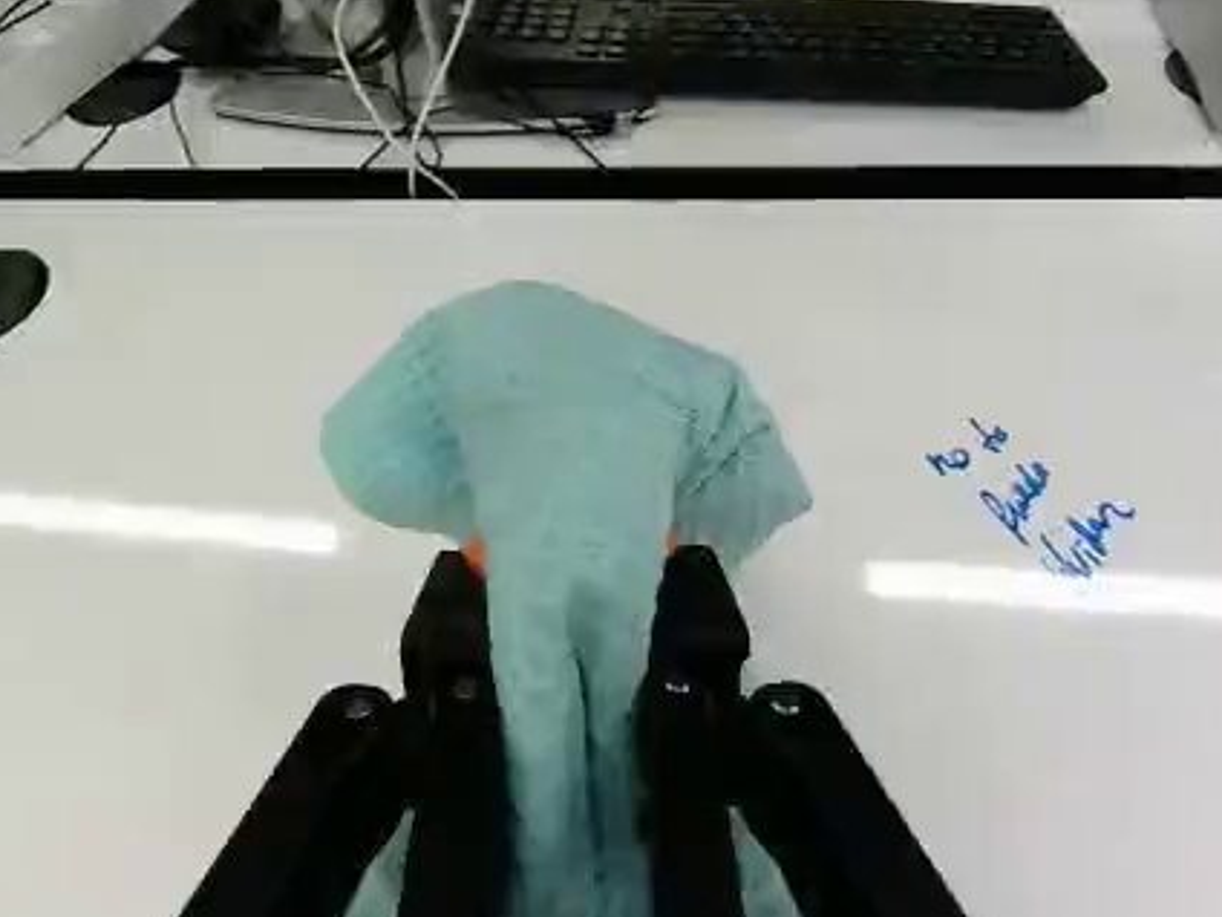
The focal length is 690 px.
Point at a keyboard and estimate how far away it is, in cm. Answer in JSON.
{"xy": [788, 47], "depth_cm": 46.7}
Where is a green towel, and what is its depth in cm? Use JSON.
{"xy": [569, 402], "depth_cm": 15.3}
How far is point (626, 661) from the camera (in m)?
0.131
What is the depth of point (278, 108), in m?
0.496
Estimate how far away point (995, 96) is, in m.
0.455
